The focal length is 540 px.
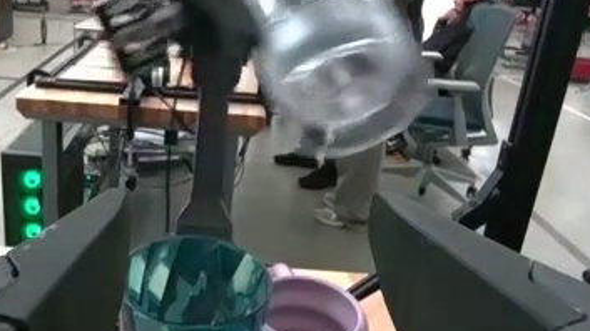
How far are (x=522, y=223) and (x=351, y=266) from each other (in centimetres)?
181.6

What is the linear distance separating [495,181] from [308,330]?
0.35 meters

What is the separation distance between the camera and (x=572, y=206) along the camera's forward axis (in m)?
3.34

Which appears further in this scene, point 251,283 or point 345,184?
point 345,184

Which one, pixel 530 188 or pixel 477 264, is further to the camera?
pixel 530 188

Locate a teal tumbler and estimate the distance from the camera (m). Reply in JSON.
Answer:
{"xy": [194, 303], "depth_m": 0.358}

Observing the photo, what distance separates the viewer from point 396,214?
96 mm

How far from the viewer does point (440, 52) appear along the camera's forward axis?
302.5 cm

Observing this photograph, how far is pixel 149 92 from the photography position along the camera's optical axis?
1669 millimetres

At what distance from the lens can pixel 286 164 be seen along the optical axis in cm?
340.2

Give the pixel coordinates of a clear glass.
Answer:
[331, 44]

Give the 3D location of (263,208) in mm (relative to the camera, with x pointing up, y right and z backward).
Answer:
(-216, -174, -2833)

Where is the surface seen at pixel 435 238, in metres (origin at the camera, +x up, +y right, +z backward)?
(-0.011, 0.021, -0.086)

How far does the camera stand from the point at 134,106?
5.228ft

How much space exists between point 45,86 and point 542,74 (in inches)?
59.75

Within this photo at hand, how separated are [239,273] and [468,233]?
274 millimetres

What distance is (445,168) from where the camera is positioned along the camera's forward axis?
3369 millimetres

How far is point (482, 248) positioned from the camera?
0.277ft
